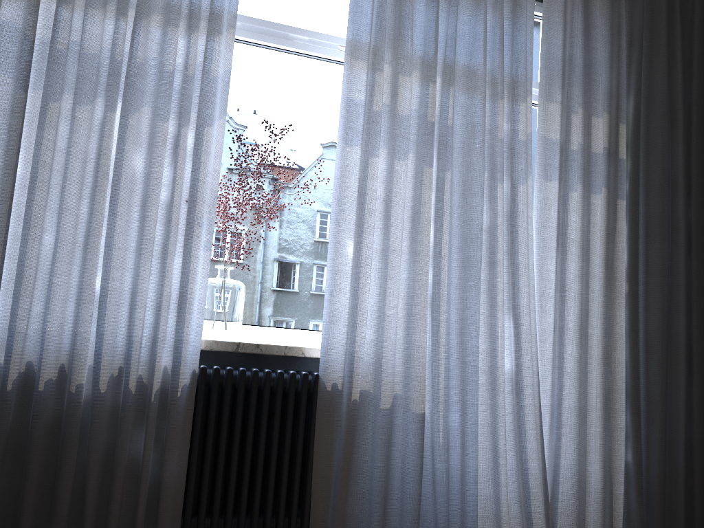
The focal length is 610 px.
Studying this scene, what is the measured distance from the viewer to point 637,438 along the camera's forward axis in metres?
2.57

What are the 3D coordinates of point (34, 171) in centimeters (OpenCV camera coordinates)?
(-103, -33, 198)

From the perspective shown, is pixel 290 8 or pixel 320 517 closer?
pixel 320 517

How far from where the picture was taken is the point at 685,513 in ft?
8.55

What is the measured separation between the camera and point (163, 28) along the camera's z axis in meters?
2.19

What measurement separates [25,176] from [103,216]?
0.28m

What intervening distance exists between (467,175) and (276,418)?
3.99 ft

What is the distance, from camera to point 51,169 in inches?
79.6

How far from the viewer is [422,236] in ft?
7.78

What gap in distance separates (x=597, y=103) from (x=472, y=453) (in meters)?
1.61

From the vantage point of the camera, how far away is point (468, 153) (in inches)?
98.0

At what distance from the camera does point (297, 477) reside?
220 cm

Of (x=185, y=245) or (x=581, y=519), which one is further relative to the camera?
(x=581, y=519)

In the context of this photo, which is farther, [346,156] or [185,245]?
[346,156]

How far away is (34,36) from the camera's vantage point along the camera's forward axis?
204cm

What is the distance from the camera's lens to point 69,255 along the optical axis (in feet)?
6.60

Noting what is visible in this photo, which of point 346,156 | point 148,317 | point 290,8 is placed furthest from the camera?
point 290,8

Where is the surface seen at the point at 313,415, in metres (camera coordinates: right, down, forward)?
(-0.14, 0.52, 2.24)

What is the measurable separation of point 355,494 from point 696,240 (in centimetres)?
191

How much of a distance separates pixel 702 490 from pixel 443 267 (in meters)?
1.54

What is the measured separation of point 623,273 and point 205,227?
5.81 feet

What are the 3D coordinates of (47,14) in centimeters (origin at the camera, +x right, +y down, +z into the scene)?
(-104, -89, 208)

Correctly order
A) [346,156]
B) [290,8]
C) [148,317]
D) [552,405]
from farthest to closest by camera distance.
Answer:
[290,8], [552,405], [346,156], [148,317]
